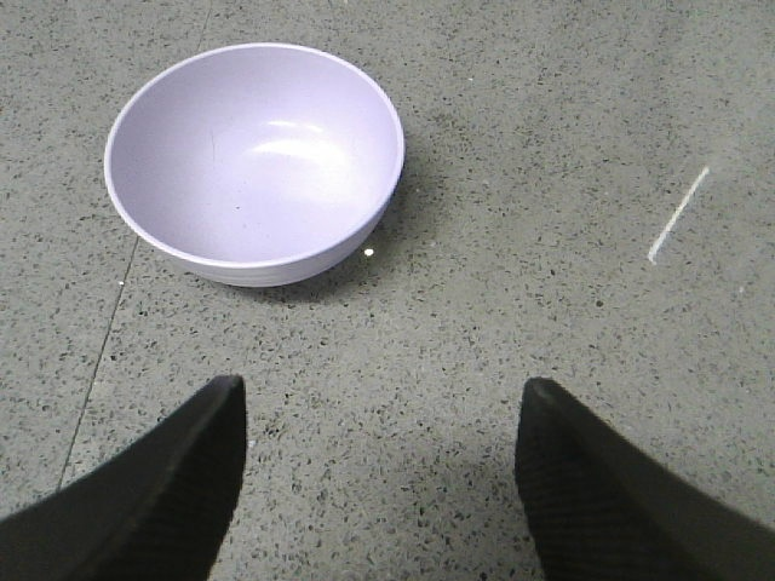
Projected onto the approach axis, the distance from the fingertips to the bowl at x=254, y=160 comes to 22.4 cm.
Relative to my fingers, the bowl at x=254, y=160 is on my left.
